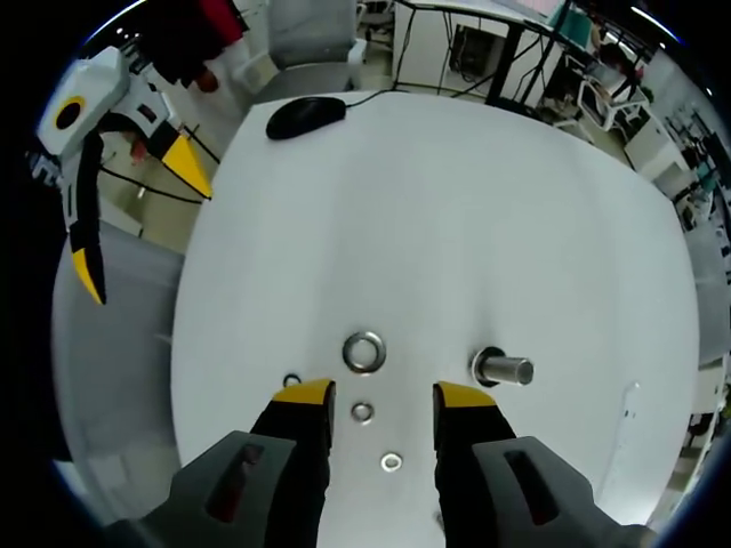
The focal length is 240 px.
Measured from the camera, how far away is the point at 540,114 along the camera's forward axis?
45.29 inches

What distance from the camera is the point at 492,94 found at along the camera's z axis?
0.500 metres

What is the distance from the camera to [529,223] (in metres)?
0.228

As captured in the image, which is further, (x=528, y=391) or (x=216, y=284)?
(x=216, y=284)

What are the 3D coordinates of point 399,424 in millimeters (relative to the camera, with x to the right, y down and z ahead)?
(21, 121, 177)

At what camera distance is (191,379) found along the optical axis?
7.29 inches

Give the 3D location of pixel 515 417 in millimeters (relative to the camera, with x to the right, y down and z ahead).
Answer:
(133, 130, 173)

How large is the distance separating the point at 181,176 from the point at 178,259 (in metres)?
0.169

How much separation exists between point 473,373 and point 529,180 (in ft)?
0.805

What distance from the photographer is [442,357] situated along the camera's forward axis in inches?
7.58

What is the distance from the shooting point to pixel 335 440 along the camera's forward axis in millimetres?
173

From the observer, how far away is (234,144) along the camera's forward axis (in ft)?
0.894

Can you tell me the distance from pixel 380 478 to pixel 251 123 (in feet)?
1.573

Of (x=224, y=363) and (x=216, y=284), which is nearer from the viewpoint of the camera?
(x=224, y=363)

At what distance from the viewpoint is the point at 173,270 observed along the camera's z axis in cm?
21.7

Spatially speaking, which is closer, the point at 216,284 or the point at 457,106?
the point at 216,284

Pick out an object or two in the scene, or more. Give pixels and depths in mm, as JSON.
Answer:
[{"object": "large bolt", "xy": [500, 370], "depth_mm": 144}, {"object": "small washer", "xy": [362, 411], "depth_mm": 181}, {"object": "large washer", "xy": [366, 351], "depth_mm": 195}]

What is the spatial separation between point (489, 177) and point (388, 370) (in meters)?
0.237
